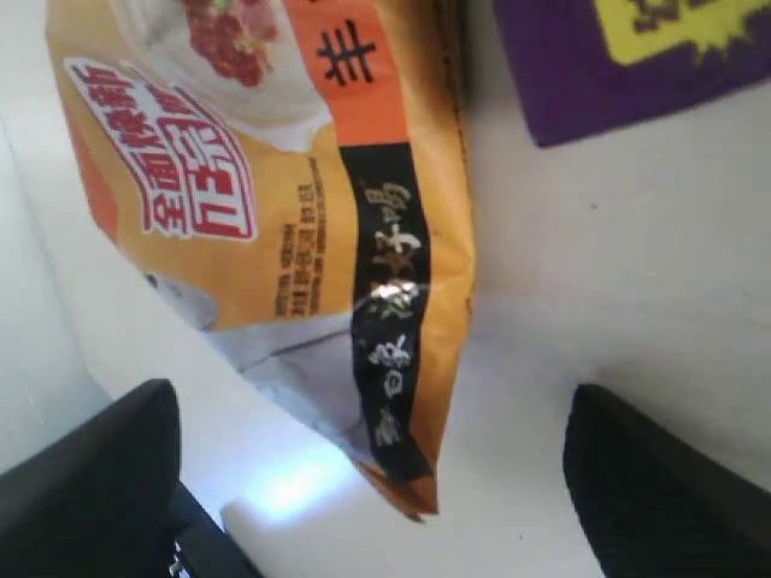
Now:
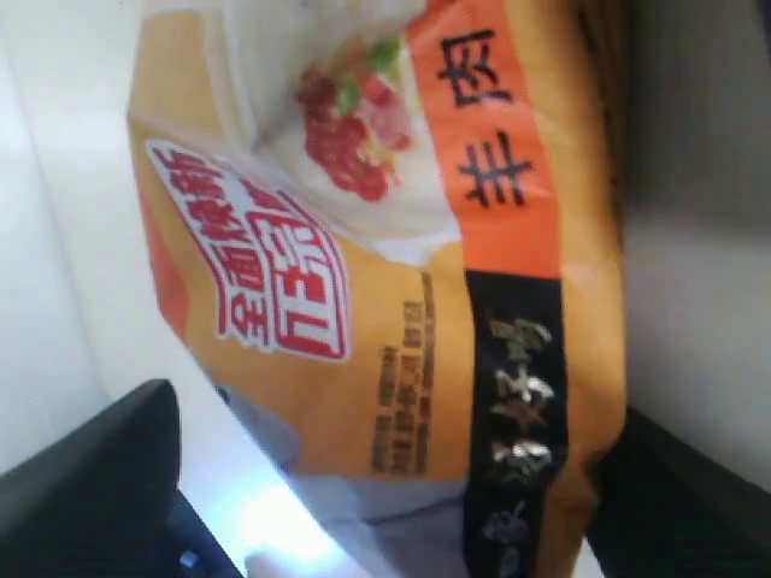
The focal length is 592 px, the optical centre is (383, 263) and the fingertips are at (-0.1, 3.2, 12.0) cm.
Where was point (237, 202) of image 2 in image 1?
[148, 110]
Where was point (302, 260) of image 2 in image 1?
[210, 159]
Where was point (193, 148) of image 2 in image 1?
[103, 60]
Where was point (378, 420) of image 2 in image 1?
[281, 279]
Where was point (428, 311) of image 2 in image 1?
[318, 191]
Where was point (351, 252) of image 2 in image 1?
[249, 146]
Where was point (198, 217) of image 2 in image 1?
[116, 127]
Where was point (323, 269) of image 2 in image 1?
[229, 165]
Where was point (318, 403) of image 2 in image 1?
[228, 277]
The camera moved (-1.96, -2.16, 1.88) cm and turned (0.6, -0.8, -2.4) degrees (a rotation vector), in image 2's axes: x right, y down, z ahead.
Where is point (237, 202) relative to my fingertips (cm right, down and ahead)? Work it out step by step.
In image 1: (148, 110)
Lens distortion: small
Without the rotation = (148, 110) rotated by (-0.6, 0.8, 2.4) degrees = (165, 108)
Disparity in y = 108 − 202 = -94 px
Pixels from centre = 108 − 263 = -155 px
Depth = (focal length × move down − pixels from centre × move ahead) ÷ disparity = (592 × (-2.16) − (-155) × 1.88) ÷ (-94) = (-1278.72 − (-291.4)) ÷ (-94) = -987.32 ÷ (-94) = 10.5 cm
Right of the camera = (x − centre x) × depth ÷ focal length = (237 − 383) × 10.5 ÷ 592 = -2.6 cm
Down from the camera = (y − centre y) × depth ÷ focal length = (202 − 263) × 10.5 ÷ 592 = -1.1 cm
Offset = (right, down, depth) − fingertips = (-2.6, -1.1, 10.5) − (-0.1, 3.2, 12.0) = (-2.5, -4.3, -1.5) cm
Between the fingers? no
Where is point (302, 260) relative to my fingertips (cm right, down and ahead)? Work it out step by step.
In image 1: (210, 159)
Lens distortion: small
Without the rotation = (210, 159) rotated by (-0.6, 0.8, 2.4) degrees = (224, 159)
Disparity in y = 159 − 260 = -101 px
Pixels from centre = 159 − 263 = -104 px
Depth = (focal length × move down − pixels from centre × move ahead) ÷ disparity = (592 × (-2.16) − (-104) × 1.88) ÷ (-101) = (-1278.72 − (-195.52)) ÷ (-101) = -1083.2 ÷ (-101) = 10.7 cm
Right of the camera = (x − centre x) × depth ÷ focal length = (302 − 383) × 10.7 ÷ 592 = -1.5 cm
Down from the camera = (y − centre y) × depth ÷ focal length = (260 − 263) × 10.7 ÷ 592 = -0.1 cm
Offset = (right, down, depth) − fingertips = (-1.5, -0.1, 10.7) − (-0.1, 3.2, 12.0) = (-1.4, -3.3, -1.3) cm
Between the fingers? no
